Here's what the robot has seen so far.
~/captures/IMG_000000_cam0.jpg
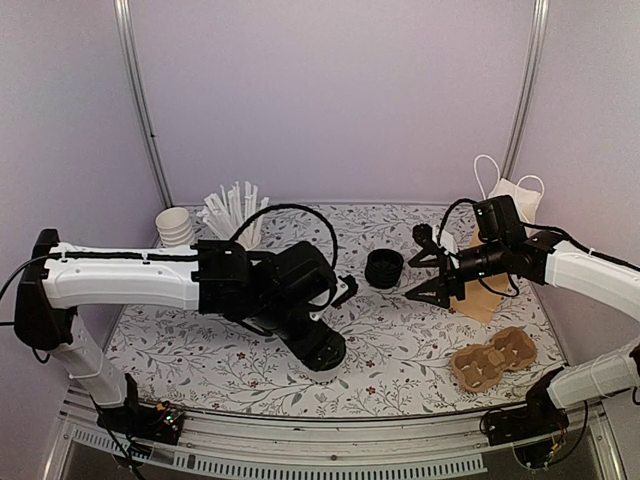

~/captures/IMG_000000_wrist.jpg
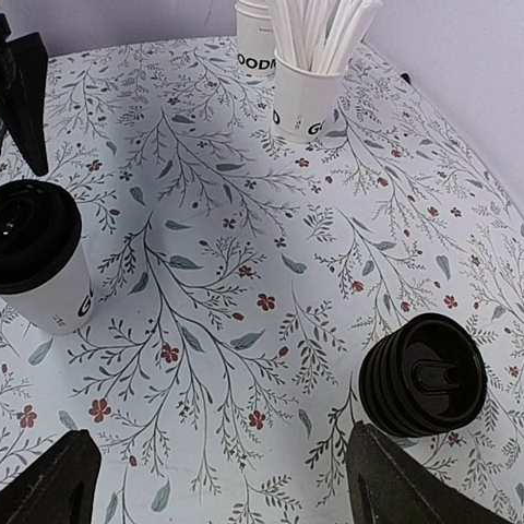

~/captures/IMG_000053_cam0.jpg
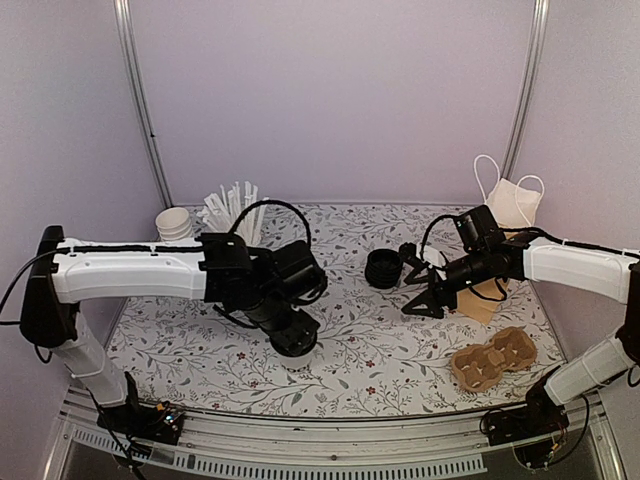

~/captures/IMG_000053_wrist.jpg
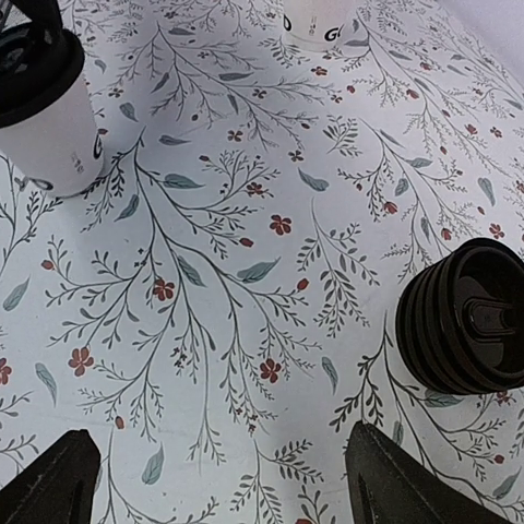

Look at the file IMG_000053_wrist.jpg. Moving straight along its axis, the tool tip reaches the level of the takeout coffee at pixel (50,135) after 16.2 cm.
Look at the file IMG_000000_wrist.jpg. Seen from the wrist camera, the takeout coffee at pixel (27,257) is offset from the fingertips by 11.2 cm left.
